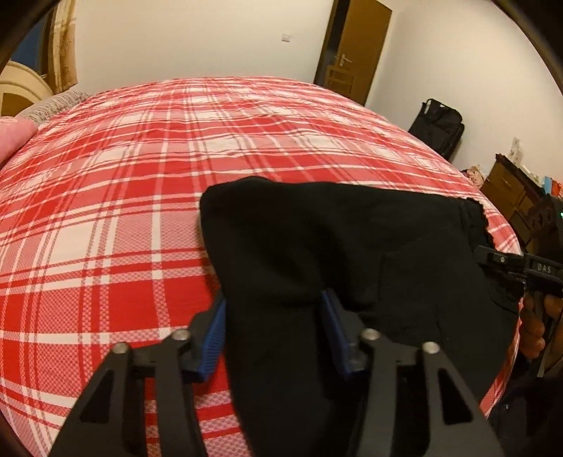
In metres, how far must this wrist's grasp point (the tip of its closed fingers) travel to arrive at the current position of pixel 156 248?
0.089

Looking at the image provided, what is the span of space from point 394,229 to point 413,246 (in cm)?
2.0

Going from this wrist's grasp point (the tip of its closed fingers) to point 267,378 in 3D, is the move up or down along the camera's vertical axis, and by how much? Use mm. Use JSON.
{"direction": "down", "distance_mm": 33}

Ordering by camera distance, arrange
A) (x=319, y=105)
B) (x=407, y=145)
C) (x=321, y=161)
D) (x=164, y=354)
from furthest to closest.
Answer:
(x=319, y=105)
(x=407, y=145)
(x=321, y=161)
(x=164, y=354)

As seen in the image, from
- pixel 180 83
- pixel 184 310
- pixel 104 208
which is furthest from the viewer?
pixel 180 83

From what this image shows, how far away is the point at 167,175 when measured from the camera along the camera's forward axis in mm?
202

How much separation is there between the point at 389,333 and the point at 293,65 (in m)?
2.544

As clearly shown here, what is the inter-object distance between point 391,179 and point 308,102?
47.0 cm

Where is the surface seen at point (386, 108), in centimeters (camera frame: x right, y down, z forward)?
(144.3, -168.8, 212.5)

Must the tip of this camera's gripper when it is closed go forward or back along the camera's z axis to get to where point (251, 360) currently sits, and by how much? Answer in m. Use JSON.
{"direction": "back", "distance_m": 0.036}

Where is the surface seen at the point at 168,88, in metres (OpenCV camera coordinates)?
(-0.404, -0.571, 0.591)

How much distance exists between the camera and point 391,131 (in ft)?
1.914

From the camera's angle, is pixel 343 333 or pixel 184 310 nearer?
pixel 343 333

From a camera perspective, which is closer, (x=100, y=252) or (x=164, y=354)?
(x=164, y=354)

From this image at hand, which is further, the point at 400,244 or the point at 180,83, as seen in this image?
the point at 180,83

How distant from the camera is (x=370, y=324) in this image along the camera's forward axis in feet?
0.334

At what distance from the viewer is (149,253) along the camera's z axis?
13.3 cm

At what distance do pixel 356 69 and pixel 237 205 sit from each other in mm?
2725

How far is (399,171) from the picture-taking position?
0.319 metres

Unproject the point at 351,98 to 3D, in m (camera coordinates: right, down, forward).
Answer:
(0.886, -1.638, 1.996)

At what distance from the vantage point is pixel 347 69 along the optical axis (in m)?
1.725

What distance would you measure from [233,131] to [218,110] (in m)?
0.141

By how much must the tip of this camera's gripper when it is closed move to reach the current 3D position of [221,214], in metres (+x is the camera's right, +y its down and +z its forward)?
(-0.033, -0.050, 0.002)

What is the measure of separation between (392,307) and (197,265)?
0.410 ft

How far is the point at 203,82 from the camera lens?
747 mm

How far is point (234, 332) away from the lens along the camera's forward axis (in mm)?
102

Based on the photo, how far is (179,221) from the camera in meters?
0.161
